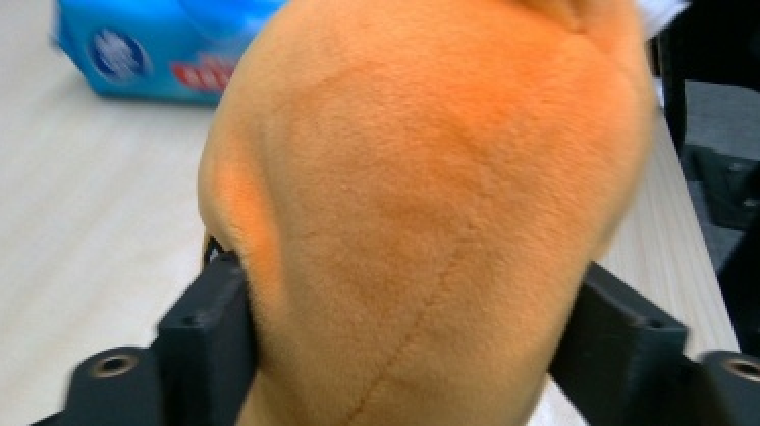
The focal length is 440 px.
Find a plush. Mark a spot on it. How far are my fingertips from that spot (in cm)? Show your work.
Where the fingertips would meet: pixel (396, 274), depth ≈ 11.4 cm
Plush: pixel (428, 143), depth ≈ 6.7 cm
Ahead = object depth − fingertip depth = 6.7 − 11.4 = -4.7 cm
Right of the fingertips ≈ 0.1 cm
Down from the fingertips ≈ -2.3 cm
Straight-line distance = √(ahead² + right² + down²) = √((-4.7)² + 0.1² + (-2.3)²) = 5.2 cm
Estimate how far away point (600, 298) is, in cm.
7.6
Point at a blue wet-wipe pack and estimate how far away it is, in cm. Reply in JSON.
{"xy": [149, 47], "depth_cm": 23.6}
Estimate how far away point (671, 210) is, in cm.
22.2
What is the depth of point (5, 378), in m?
0.16
